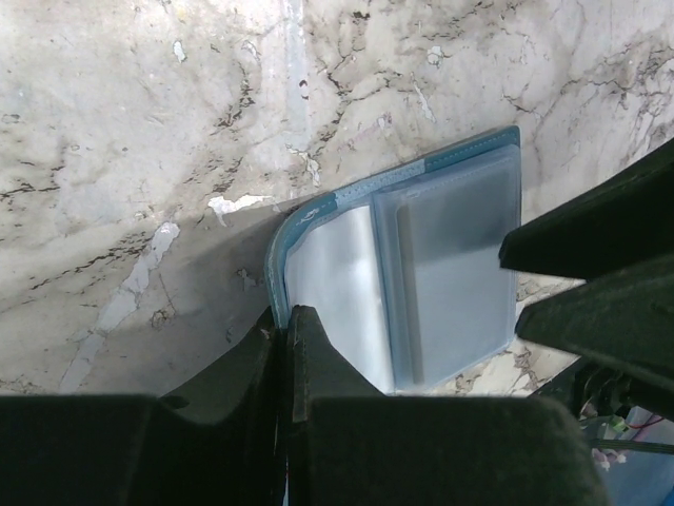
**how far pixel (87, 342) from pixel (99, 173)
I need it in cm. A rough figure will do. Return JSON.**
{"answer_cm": 5}

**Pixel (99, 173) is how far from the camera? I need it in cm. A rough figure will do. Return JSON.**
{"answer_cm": 11}

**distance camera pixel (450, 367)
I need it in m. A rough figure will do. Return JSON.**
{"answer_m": 0.21}

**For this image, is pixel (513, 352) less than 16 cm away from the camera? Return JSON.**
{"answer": false}

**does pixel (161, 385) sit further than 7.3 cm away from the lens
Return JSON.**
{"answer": true}

